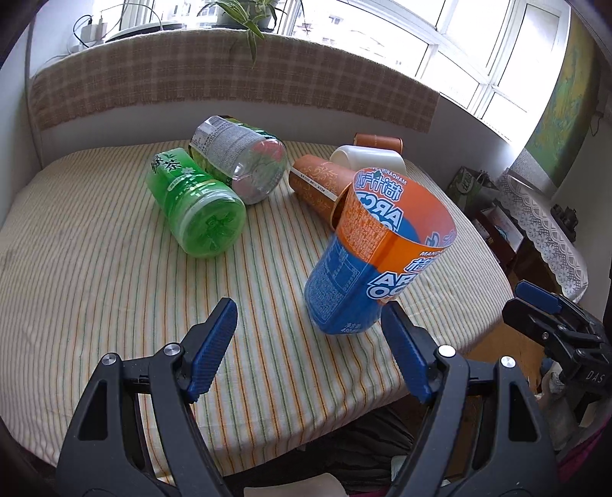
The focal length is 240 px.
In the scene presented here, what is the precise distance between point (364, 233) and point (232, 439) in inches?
6.36

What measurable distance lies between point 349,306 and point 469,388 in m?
0.10

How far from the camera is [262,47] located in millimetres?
295

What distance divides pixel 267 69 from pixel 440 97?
1.474ft

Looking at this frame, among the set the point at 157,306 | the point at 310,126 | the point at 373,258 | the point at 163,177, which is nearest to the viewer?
the point at 373,258

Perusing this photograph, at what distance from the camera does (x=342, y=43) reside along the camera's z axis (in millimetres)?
921

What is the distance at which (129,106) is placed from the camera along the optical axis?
0.921ft

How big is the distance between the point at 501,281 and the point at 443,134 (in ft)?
1.55

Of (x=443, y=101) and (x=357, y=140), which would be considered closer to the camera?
(x=357, y=140)

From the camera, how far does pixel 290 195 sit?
11.96 inches

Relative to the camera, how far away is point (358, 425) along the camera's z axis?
0.28m

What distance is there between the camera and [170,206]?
0.579 ft

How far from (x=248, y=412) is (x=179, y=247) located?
6.39 inches

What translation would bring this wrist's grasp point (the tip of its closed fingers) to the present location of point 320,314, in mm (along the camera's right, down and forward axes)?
(11, 17, 36)

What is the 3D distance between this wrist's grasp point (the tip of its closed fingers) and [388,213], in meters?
0.08

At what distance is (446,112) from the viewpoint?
50.5 cm

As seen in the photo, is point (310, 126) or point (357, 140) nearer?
point (357, 140)

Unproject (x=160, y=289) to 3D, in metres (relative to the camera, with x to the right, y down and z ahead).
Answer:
(-0.127, 0.041, 0.175)

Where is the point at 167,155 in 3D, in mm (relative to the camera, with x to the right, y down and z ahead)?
(-148, -93, 208)

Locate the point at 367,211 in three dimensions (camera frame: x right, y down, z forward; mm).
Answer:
(28, -14, 106)

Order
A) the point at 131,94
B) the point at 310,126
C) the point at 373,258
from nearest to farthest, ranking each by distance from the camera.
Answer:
the point at 373,258 < the point at 131,94 < the point at 310,126

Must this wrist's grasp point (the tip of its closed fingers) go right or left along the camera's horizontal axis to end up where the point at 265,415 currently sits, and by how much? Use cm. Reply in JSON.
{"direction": "left", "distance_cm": 2.9}

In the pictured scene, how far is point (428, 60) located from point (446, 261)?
154.6 centimetres

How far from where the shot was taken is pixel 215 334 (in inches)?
3.25

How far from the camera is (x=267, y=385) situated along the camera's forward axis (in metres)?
0.15

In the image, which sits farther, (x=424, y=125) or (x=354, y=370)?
(x=424, y=125)

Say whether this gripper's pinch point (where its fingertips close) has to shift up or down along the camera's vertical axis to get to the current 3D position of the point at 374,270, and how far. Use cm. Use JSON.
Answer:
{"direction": "up", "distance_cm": 2.0}
